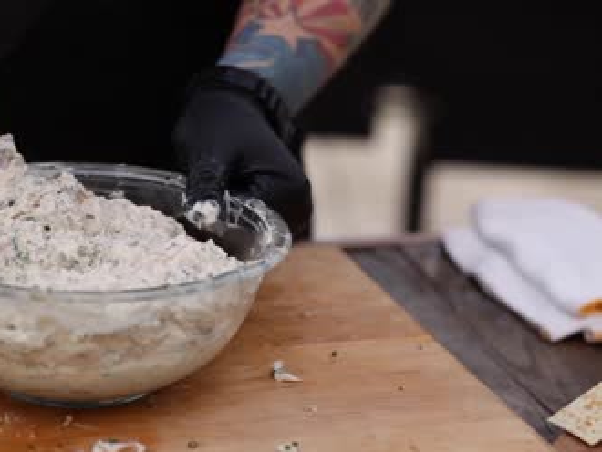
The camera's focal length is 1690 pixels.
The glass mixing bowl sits 0.97 m from the camera.
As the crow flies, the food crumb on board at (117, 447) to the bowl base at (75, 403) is 0.06 m.
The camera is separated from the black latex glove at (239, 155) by 1.16 m.
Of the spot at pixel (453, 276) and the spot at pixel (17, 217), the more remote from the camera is the spot at pixel (453, 276).
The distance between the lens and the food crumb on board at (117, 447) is 0.99 m.
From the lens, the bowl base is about 1.03 m away.
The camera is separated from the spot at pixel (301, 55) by 1.30 m.
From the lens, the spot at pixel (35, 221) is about 1.06 m away.
